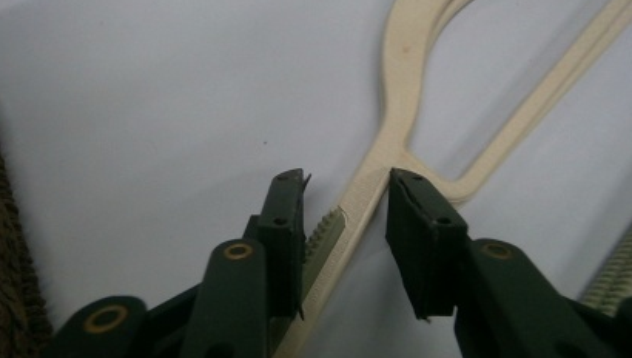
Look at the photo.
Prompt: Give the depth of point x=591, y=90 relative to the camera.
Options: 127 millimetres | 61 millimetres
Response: 127 millimetres

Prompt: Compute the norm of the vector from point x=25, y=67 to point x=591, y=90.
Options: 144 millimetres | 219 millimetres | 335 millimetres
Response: 219 millimetres

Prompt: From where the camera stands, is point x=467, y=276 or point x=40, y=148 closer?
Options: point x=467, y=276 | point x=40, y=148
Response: point x=467, y=276

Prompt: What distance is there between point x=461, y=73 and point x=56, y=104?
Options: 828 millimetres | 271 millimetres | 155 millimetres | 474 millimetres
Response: 155 millimetres

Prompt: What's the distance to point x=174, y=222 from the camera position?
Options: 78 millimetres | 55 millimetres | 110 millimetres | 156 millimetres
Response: 110 millimetres

